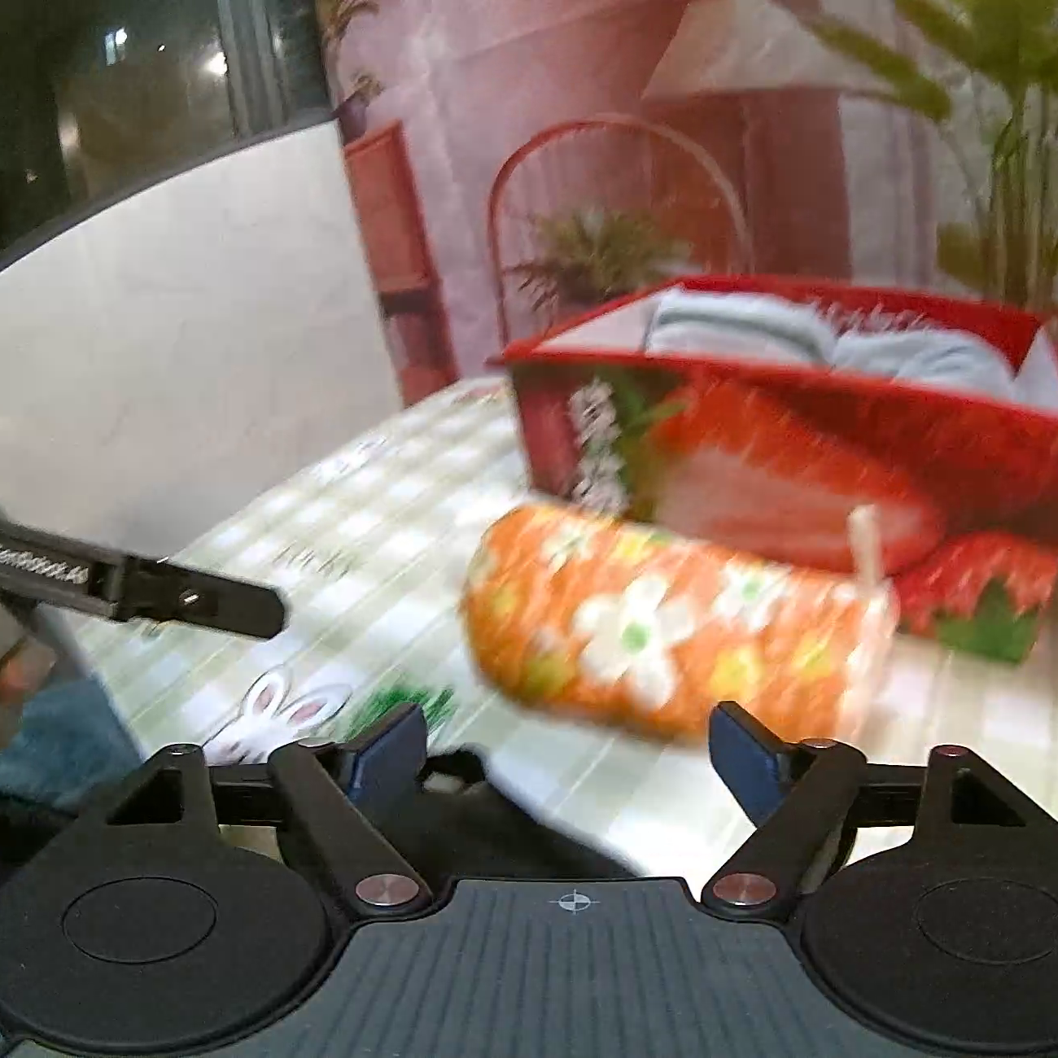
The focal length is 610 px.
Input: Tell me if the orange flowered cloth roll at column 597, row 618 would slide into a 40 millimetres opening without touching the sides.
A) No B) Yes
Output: A)
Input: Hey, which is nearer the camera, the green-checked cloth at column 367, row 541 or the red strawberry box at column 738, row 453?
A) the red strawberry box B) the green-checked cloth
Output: A)
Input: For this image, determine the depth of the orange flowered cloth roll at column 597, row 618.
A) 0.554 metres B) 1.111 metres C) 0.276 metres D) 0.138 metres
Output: C)
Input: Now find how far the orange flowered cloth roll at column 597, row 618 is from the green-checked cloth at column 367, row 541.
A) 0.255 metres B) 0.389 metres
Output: A)
